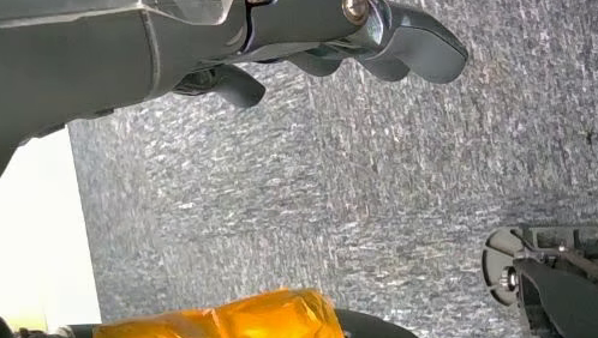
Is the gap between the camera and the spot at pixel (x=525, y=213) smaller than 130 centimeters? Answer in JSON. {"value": true}
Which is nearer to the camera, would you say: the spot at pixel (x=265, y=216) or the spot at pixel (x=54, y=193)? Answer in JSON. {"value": "spot at pixel (x=265, y=216)"}
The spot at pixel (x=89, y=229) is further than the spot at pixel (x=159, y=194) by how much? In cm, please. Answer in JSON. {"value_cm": 18.4}
